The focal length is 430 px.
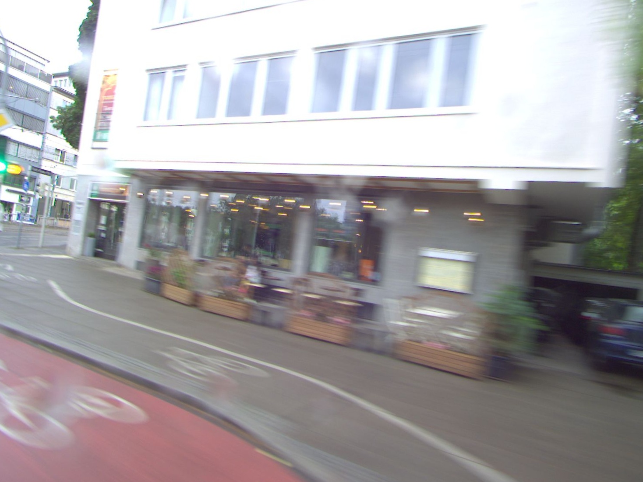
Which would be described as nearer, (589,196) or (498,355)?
(498,355)

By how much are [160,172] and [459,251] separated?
9109 millimetres

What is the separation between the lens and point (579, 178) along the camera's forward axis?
26.6 feet

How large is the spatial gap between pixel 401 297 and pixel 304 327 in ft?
11.5

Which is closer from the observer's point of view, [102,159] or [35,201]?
[102,159]

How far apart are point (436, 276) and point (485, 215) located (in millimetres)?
1734

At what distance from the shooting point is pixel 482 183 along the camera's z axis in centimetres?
902

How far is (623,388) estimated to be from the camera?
8132 mm

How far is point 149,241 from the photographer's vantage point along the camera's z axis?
15.2 m

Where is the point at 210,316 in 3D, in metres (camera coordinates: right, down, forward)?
(-2.32, 1.53, 8.97)

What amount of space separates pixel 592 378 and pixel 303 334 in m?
5.80

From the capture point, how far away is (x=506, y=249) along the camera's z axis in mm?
9688

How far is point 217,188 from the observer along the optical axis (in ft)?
45.1

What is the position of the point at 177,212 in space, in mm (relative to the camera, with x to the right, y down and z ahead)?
(-7113, -1322, 21223)

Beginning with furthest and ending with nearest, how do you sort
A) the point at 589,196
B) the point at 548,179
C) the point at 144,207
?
the point at 144,207
the point at 589,196
the point at 548,179

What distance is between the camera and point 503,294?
8.00 m

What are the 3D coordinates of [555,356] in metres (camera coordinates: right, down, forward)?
(5.61, 2.67, 10.47)

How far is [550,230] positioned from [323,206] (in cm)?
608

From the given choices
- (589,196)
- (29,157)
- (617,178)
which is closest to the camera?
(617,178)

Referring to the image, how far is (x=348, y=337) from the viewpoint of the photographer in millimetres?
7553

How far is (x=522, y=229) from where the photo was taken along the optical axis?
32.9 feet

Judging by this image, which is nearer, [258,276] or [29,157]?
[258,276]

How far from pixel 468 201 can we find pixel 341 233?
3.29 m
